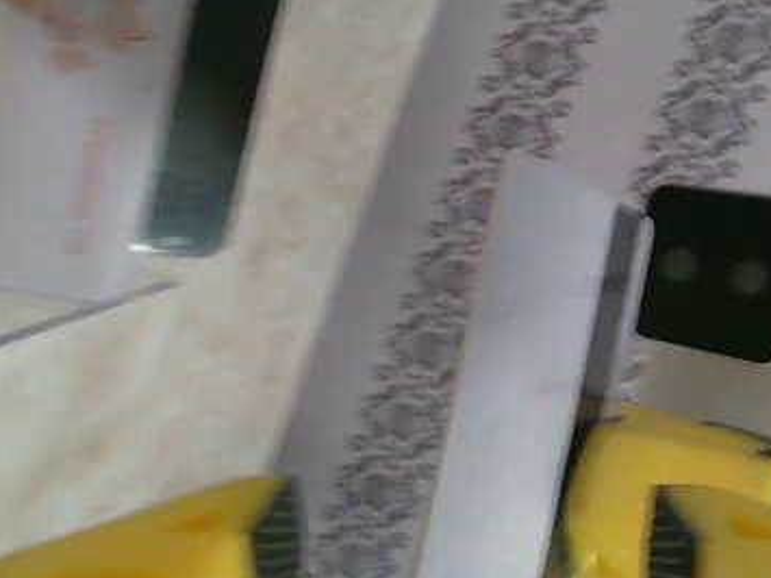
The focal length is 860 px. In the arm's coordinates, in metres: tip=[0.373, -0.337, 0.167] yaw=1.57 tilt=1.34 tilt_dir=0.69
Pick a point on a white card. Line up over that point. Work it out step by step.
White card: pixel (515, 400)
Going straight down, the gripper lands: left of the image
Offset right in the image ~ 0.014 m
Offset up in the image ~ -0.013 m
Image right, in the arm's axes = (cos(yaw), sin(yaw)) = (cos(1.57), sin(1.57)) = (0.001, 1.000)
Image up, in the arm's axes = (-sin(yaw), cos(yaw)) = (-1.000, 0.001)
Move = offset right * image right + offset up * image up = 0.014 * (0.001, 1.000) + (-0.013) * (-1.000, 0.001) = (0.013, 0.014) m
Target = tip + move = (0.373, -0.337) + (0.013, 0.014) = (0.386, -0.323) m
Distance to move = sqrt(0.013**2 + 0.014**2) = 0.019 m
Lined up to begin with (within 0.02 m)? 0.019 < 0.02, so yes
